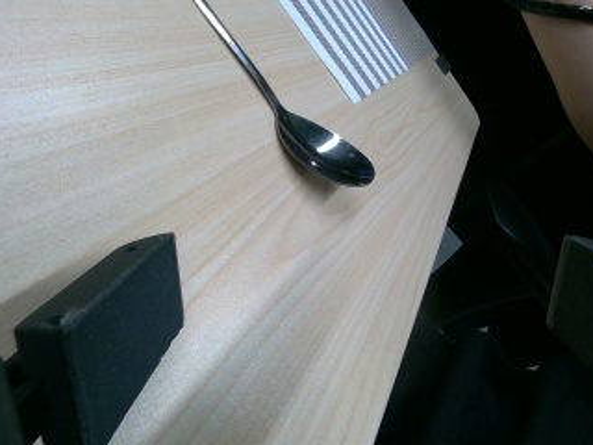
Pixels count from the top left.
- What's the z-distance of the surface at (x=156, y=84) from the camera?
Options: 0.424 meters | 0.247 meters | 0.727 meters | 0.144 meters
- 0.144 meters
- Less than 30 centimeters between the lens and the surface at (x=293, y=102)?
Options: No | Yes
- Yes
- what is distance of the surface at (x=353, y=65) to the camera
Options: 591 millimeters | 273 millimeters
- 273 millimeters
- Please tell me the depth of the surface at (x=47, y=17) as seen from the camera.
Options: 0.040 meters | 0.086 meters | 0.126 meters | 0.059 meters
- 0.126 meters
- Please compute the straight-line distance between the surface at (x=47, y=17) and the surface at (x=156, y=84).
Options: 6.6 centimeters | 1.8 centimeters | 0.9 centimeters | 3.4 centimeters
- 3.4 centimeters
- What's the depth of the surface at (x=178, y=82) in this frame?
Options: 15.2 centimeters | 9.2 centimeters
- 15.2 centimeters
